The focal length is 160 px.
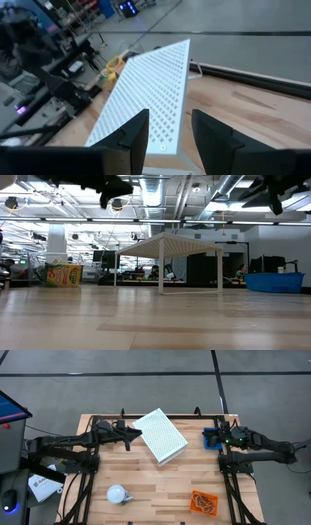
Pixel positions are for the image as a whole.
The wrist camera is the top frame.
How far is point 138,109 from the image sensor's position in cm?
34.3

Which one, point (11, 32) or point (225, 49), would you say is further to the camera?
point (225, 49)

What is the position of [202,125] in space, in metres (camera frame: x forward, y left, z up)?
(0.085, -0.025, -0.020)

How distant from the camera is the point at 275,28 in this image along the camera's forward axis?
1781mm

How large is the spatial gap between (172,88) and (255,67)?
1560mm

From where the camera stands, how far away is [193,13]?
3090mm

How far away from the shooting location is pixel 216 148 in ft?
0.23

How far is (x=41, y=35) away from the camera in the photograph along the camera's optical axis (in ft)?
1.37

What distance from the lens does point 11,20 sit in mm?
348

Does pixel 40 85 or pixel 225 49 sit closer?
pixel 40 85

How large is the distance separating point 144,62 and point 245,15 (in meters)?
2.37

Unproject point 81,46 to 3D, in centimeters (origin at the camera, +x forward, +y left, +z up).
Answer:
(114.5, 53.5, 30.8)

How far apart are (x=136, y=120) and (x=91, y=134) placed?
318 millimetres

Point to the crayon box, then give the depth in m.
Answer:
(112, 65), 0.723 m

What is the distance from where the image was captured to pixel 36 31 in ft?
1.25

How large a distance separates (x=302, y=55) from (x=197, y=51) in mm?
1088

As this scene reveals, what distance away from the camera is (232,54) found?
1820 mm

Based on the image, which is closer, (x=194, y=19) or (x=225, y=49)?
(x=225, y=49)
